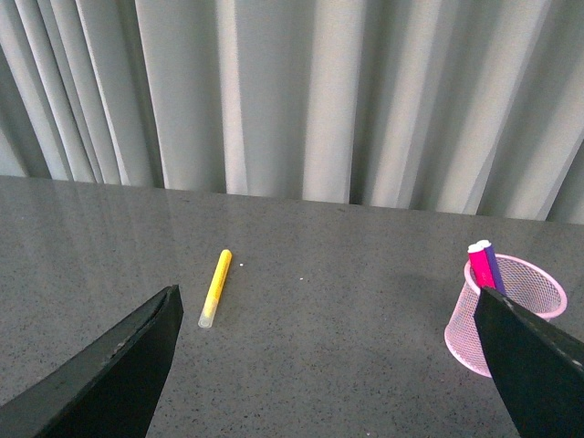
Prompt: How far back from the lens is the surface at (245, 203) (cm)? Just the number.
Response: 66.5

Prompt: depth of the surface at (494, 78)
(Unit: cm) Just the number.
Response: 53.9

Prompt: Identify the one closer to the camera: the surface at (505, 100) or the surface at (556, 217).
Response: surface at (505, 100)

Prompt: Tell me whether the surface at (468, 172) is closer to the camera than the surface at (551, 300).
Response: No.

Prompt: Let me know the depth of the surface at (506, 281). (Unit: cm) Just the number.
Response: 38.6

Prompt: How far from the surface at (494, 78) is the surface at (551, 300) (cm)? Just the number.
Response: 35.5

